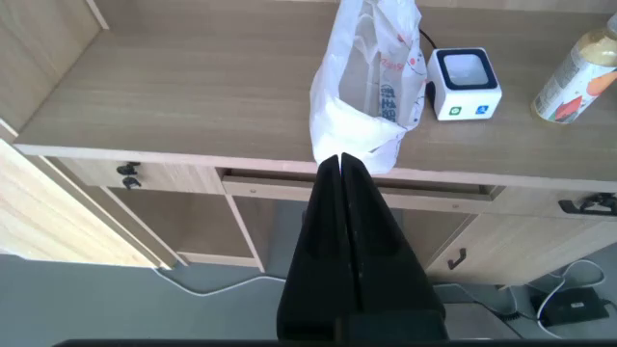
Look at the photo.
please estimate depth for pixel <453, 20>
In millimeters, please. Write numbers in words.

seven hundred thirty millimetres

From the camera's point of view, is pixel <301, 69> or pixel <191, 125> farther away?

pixel <301, 69>

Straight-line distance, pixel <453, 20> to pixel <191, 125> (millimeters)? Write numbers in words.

six hundred thirty-six millimetres

